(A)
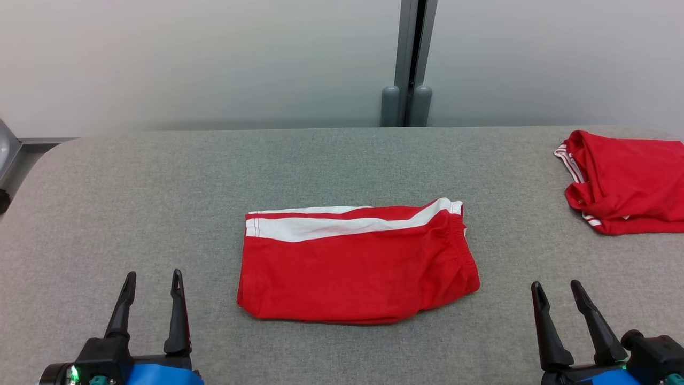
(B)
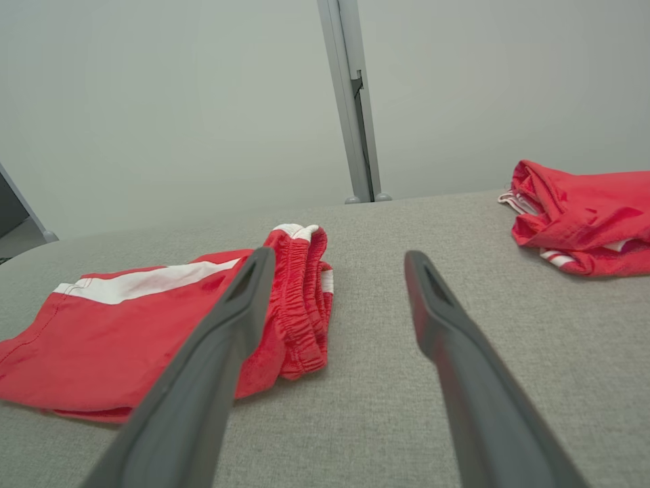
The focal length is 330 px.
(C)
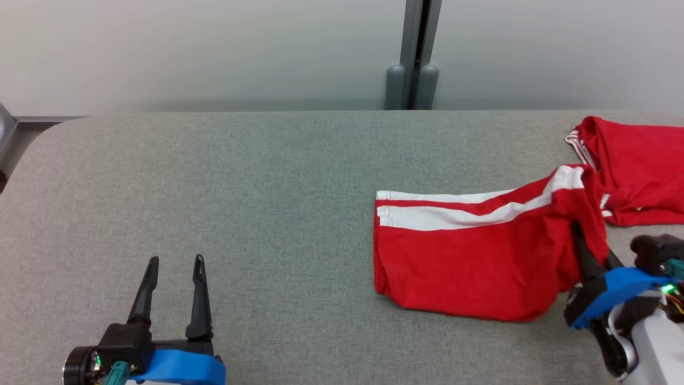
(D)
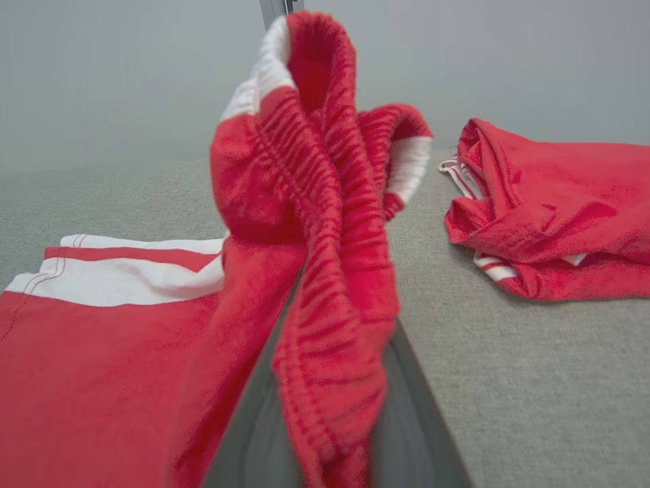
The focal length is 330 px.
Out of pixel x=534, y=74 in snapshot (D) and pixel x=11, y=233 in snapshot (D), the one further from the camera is pixel x=534, y=74 in snapshot (D).
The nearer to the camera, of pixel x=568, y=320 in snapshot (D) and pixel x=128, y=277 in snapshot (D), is pixel x=568, y=320 in snapshot (D).
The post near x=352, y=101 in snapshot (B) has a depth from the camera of 25.7 inches.
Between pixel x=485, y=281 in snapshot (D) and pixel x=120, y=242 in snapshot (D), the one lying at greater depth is pixel x=120, y=242 in snapshot (D).
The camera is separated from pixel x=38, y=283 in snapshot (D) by 9.1 inches.
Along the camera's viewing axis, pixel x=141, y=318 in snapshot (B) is 11.5 inches out.
